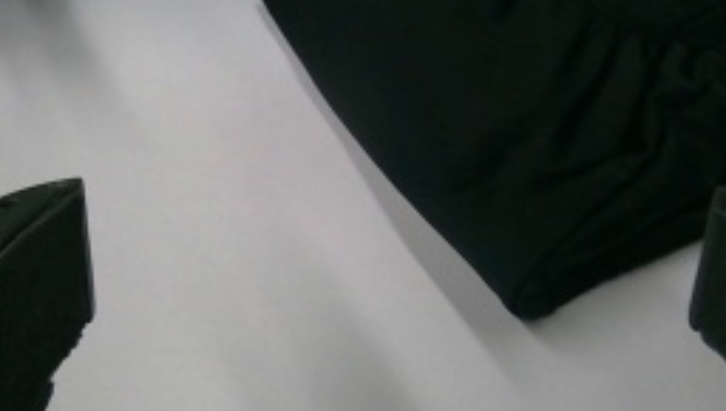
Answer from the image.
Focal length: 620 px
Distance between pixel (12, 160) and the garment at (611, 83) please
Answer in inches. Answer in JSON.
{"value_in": 9.2}
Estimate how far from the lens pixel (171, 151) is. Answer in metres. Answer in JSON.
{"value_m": 0.242}
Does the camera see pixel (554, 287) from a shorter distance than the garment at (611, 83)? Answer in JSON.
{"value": true}
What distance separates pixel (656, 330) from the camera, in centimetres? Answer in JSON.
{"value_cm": 18.2}
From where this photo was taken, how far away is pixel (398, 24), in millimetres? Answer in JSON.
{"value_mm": 254}
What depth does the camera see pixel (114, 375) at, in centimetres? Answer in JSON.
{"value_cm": 19.0}
